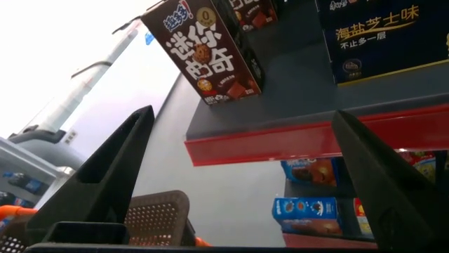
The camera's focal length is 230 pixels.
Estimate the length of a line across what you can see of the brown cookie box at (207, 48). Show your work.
Actual size ≈ 9.2 cm
Opposite edges: (180, 70), (239, 25)
Apparent size = √((239 − 180)² + (70 − 25)²) = 74 px
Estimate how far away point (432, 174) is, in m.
0.461
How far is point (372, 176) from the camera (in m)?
0.092
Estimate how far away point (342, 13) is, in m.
0.207
